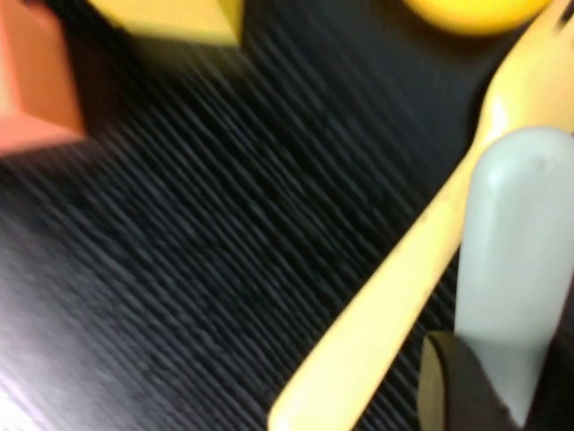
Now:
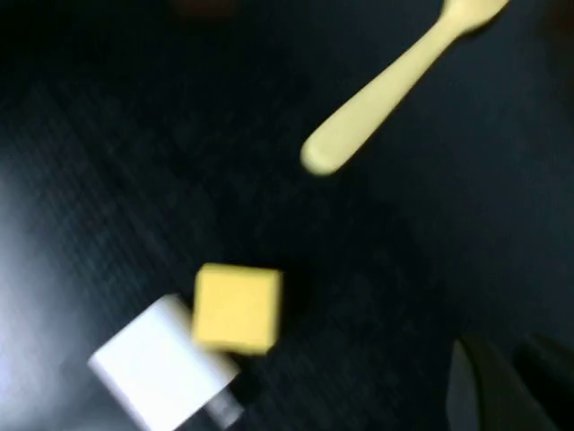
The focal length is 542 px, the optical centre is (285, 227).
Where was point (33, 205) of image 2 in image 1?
out of view
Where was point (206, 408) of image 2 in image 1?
out of view
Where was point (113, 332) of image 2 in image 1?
out of view
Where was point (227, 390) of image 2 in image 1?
out of view
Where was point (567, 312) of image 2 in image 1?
out of view
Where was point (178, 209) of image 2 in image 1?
out of view
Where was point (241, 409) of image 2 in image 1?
out of view
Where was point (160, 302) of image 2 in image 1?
out of view
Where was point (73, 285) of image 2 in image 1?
out of view
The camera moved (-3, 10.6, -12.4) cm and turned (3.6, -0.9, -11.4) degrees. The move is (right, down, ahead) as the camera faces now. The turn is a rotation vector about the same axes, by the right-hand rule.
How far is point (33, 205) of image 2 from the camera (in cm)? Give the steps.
Same point in image 1: out of view, so can't triangulate
Depth by eye ≈ 30.7 cm
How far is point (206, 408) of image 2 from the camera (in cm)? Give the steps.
Same point in image 1: out of view, so can't triangulate
Depth by eye ≈ 28.6 cm
